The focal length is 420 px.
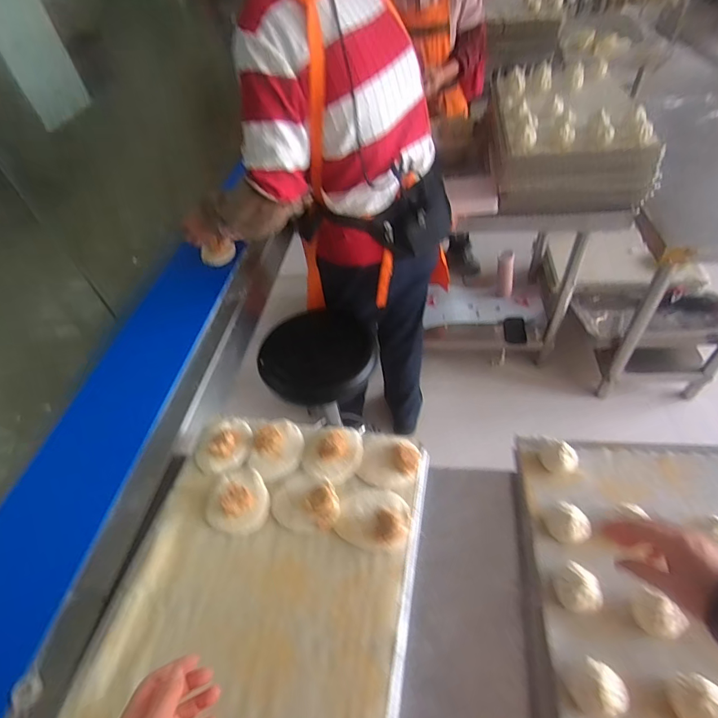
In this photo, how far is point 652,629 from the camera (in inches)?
19.76

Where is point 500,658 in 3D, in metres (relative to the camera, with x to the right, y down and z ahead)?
(0.192, 0.405, 0.551)

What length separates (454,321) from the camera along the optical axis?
185.1 cm

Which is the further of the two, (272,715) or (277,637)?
(277,637)

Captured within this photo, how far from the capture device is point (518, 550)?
627mm

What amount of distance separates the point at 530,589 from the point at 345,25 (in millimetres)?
935

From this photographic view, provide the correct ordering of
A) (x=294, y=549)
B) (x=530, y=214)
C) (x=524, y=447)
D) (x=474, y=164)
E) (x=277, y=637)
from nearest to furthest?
1. (x=277, y=637)
2. (x=294, y=549)
3. (x=524, y=447)
4. (x=530, y=214)
5. (x=474, y=164)

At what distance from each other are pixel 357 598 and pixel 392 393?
0.99m

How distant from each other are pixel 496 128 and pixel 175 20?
1.42m

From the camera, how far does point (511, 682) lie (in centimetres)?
53.1

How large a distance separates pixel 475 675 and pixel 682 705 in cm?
22.9

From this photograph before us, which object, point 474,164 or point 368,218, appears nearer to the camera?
point 368,218

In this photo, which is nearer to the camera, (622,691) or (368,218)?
(622,691)

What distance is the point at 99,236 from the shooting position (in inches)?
85.33

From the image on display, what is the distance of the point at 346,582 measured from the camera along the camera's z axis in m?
0.57

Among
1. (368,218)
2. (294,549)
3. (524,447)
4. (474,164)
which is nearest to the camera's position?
(294,549)

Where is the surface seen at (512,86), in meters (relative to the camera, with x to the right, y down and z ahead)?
(0.497, -0.873, 1.373)

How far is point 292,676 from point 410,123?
3.152 feet

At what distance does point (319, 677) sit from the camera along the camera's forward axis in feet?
1.66

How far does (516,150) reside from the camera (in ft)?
3.85

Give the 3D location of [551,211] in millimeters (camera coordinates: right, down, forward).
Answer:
(571, -435, 1251)

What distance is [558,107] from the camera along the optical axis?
122.5 cm

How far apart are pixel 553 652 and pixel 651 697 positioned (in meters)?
0.10
